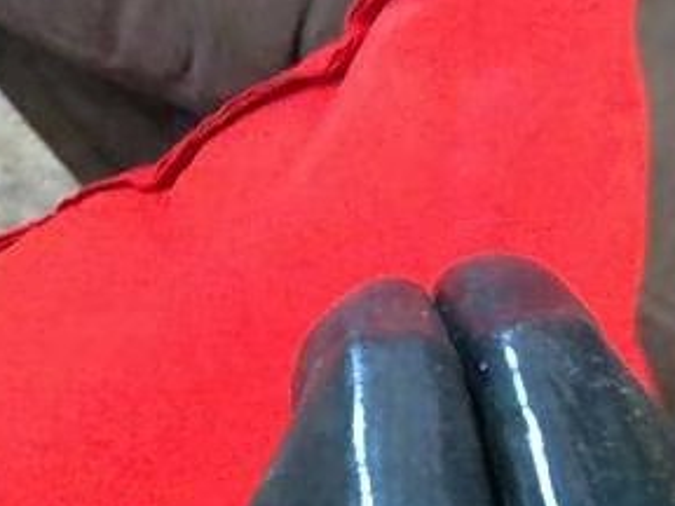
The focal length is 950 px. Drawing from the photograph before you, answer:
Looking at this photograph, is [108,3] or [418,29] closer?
[418,29]

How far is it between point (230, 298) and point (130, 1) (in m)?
0.08

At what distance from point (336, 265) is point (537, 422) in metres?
0.08

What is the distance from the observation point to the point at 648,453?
62 mm

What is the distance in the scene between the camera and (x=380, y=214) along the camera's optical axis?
146 millimetres

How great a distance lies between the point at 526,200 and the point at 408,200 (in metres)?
0.02

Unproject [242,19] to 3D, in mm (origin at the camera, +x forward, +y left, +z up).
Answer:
(202, 20, 49)

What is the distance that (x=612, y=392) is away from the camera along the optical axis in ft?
0.22

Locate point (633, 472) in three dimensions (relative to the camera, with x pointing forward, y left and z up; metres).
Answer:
(0.061, -0.019, -0.014)

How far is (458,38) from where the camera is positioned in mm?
155

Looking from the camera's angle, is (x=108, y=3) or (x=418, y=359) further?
(x=108, y=3)

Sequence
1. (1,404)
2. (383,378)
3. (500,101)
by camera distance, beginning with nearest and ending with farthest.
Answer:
1. (383,378)
2. (500,101)
3. (1,404)

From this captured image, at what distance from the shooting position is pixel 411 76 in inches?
6.11

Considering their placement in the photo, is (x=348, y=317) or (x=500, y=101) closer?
(x=348, y=317)

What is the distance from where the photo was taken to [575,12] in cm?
15.1

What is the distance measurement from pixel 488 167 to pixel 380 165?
17 mm

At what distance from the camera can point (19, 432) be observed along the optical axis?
0.569 ft

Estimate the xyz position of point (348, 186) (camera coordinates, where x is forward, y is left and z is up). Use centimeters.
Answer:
(15.2, -0.2, 1.1)

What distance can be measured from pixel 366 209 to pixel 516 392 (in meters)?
0.08

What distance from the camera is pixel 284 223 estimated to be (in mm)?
156

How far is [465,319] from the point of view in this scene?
0.08 m

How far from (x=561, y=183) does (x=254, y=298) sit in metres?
0.05

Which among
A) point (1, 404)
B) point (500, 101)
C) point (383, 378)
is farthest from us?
point (1, 404)
